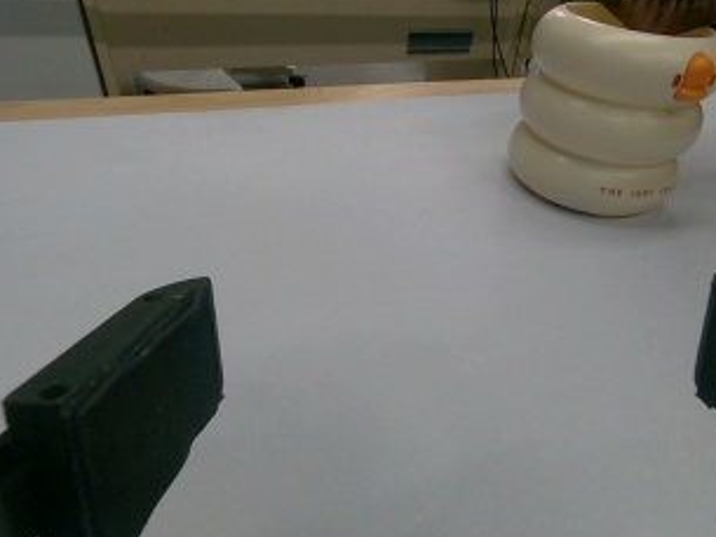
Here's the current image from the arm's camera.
> By what amount is the mug near column 609, row 113 deeper than point column 350, row 460? Roughly is fine. Write numbers in words.
eight centimetres
> By what amount is point column 487, row 41 deeper than point column 658, row 242? Roughly is fine. Write numbers in words.
one hundred twenty-five centimetres
> By what amount is point column 55, row 8 deeper than point column 550, row 446? Roughly is fine. Write numbers in words.
ninety-eight centimetres
> By what amount is point column 167, row 177 deeper than point column 581, row 113? Roughly is fine. Write numbers in words.
five centimetres
> How far are point column 350, row 460 and the mug near column 609, row 113 from each other? Roughly is fine. Write numbers in words.
twenty-one centimetres
